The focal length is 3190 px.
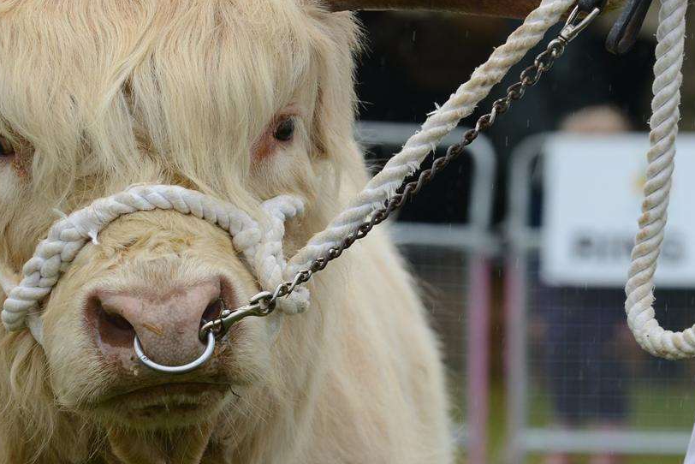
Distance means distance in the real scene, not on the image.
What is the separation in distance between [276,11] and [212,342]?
1194 millimetres

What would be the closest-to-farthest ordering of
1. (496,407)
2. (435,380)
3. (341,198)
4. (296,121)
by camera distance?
(296,121), (341,198), (435,380), (496,407)

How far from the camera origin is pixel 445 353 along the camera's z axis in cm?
1949

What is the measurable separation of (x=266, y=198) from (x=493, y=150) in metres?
17.9

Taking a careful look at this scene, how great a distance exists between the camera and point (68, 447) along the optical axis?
241 inches

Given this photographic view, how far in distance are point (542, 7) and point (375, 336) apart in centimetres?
304

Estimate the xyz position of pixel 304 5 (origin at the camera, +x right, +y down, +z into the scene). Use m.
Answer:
(-0.09, -0.46, 6.54)

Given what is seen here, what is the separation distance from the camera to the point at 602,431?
62.3 ft

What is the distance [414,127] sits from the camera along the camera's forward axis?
21.1m

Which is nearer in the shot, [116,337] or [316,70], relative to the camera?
[116,337]

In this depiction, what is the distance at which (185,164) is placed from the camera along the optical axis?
562 cm

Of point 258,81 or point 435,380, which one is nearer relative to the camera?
point 258,81

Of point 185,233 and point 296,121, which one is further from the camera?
point 296,121

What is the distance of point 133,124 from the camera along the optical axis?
5665 mm

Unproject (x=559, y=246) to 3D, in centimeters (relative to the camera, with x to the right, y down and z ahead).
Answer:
(122, 8, 1834)

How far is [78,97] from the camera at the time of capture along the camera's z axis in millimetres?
5684

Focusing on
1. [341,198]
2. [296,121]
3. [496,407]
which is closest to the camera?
[296,121]

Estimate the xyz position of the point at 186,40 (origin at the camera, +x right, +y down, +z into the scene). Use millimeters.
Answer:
(-295, -350, 5834)

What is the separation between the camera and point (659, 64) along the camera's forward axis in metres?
5.71

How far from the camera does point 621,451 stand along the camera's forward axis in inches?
746

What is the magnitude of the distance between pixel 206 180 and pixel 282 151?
0.58 meters

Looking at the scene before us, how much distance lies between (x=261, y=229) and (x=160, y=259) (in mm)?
573

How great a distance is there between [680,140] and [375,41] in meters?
6.23
